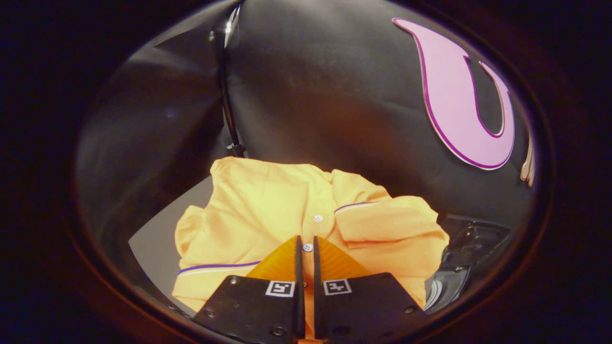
How much distance separates the camera from point (261, 268)? (Unit: centimeters) Digits only.
8.2
14 cm: is point (262, 267) farther than that from the camera? Yes or no?
no
Distance of point (262, 267) relative to point (261, 268)? (Unit: centimeters) Digits only.
0.2
